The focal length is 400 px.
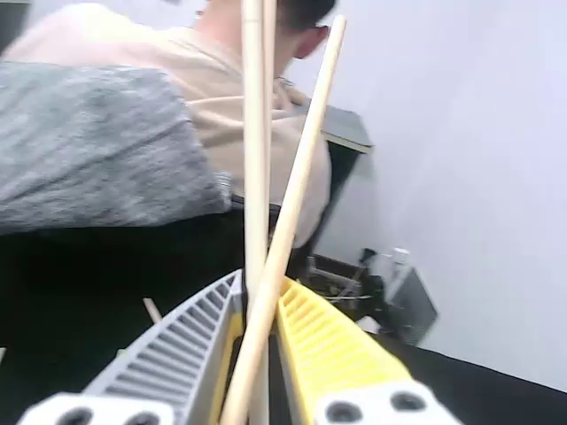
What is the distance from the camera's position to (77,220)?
35.4cm

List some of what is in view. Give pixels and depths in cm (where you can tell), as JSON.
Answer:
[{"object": "chopsticks", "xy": [256, 172]}, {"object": "grey sleeve", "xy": [98, 142], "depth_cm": 34.8}]

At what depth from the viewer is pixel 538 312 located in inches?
33.16

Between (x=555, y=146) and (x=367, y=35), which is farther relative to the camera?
(x=367, y=35)

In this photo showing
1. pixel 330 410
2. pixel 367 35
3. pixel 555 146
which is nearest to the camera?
pixel 330 410

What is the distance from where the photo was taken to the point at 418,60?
4.201ft

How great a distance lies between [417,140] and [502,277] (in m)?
0.563

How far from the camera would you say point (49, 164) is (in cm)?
33.3

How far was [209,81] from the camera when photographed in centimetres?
49.2

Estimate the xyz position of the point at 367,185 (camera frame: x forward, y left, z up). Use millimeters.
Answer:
(1424, -301, 94)

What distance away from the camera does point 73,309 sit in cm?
44.2

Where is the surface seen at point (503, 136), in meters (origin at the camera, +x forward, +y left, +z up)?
(1.040, -0.572, 0.195)

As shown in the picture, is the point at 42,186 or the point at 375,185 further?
the point at 375,185

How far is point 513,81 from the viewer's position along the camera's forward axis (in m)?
1.052

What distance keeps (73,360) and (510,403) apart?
538mm

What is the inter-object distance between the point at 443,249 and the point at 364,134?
448mm

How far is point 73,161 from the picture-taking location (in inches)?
13.37

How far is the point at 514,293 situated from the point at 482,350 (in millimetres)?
160
